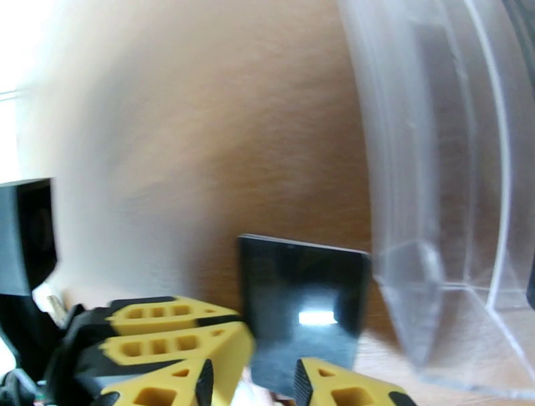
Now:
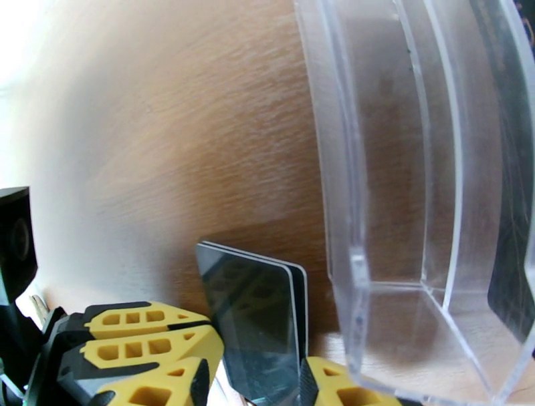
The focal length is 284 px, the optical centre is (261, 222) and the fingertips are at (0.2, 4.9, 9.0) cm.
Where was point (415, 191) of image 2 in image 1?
[461, 192]
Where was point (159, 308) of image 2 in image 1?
[185, 303]
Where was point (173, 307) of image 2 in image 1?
[201, 302]
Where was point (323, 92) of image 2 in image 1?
[374, 93]
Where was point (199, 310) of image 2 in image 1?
[230, 305]
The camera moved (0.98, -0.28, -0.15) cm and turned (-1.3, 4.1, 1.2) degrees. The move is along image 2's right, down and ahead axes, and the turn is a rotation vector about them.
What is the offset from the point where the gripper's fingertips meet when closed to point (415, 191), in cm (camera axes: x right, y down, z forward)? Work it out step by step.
In image 1: (461, 192)
Lens distortion: too large to triangulate
Depth by eye ≈ 7.0 cm
Right of the camera ≈ 4.4 cm
Down from the camera ≈ -0.9 cm
Offset = (right, down, depth) − fingertips = (4.4, -0.9, 7.0) − (0.2, 4.9, 9.0) = (4.2, -5.8, -2.0) cm
Would closing now pinch that exact spot? no
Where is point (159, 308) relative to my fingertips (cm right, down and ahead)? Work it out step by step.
In image 1: (185, 303)
Lens distortion: too large to triangulate
Depth by eye ≈ 12.8 cm
Right of the camera ≈ -5.0 cm
Down from the camera ≈ 4.3 cm
Offset = (right, down, depth) − fingertips = (-5.0, 4.3, 12.8) − (0.2, 4.9, 9.0) = (-5.2, -0.6, 3.8) cm
Would closing now pinch that exact spot? no
